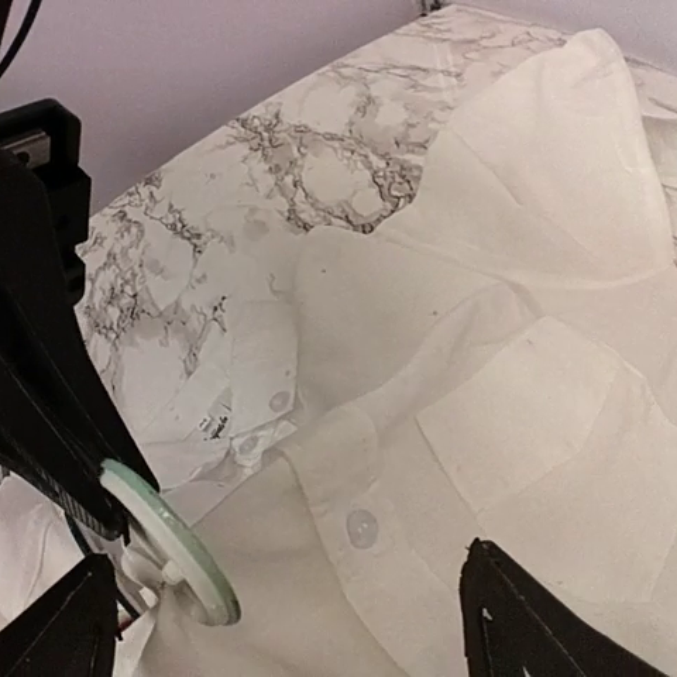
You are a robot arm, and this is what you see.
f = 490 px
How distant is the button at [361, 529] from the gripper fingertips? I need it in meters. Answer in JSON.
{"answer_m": 0.143}
